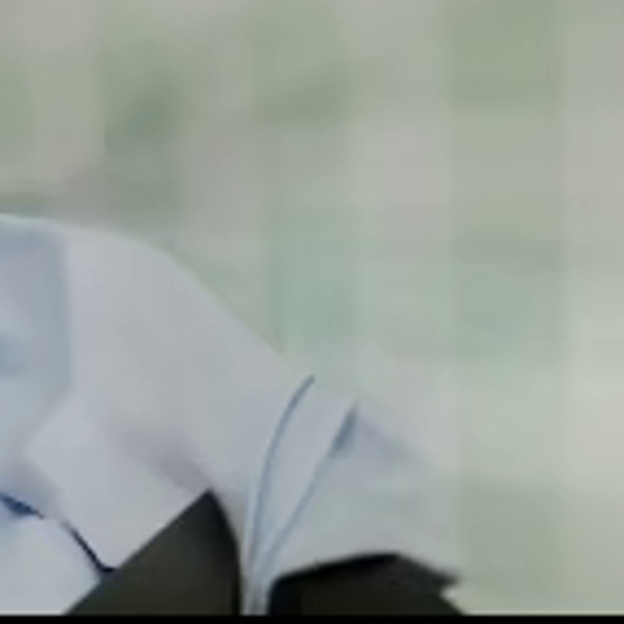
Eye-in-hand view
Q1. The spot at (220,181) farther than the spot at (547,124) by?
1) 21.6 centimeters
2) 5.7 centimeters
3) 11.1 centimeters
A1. 2

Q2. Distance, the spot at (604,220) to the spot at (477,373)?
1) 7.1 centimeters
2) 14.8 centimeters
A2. 1

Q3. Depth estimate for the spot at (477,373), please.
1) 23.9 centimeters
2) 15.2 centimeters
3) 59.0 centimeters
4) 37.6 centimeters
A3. 4

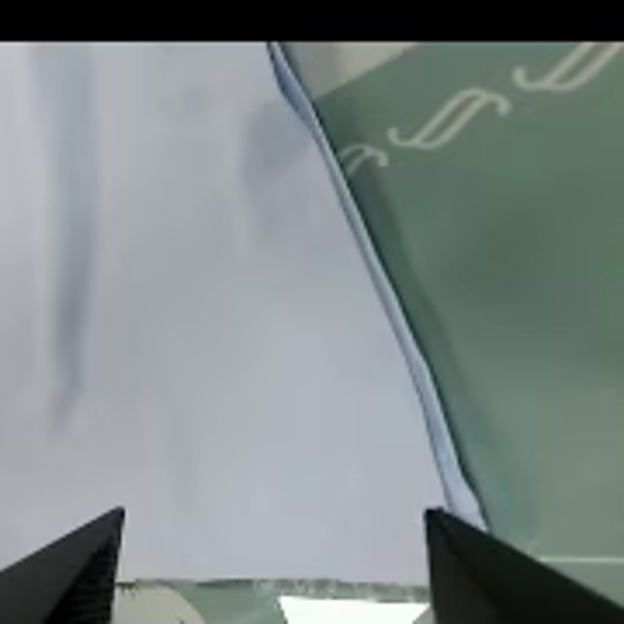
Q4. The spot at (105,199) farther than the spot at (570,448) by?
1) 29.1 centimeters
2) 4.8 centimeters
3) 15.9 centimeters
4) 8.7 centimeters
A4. 4

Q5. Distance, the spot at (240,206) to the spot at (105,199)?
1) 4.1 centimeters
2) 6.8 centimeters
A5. 2

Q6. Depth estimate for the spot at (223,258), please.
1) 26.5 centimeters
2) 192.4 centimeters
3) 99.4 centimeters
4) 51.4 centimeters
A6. 1

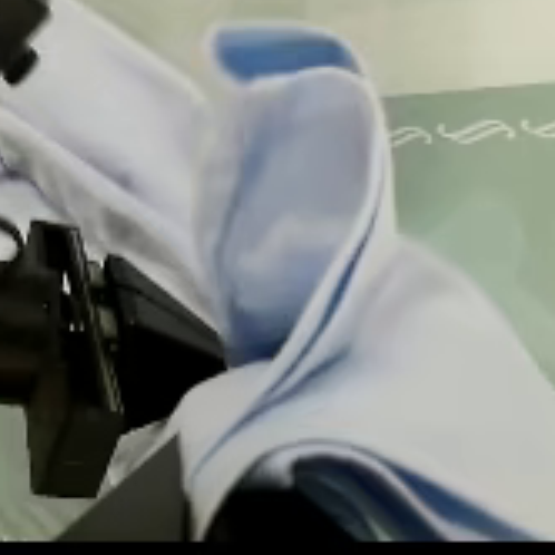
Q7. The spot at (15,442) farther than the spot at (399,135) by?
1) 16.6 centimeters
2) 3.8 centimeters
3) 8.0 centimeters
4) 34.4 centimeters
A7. 3

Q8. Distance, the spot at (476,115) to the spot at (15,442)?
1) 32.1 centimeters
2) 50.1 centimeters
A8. 1

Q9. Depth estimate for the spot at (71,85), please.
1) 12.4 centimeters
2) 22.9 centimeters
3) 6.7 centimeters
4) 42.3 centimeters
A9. 4

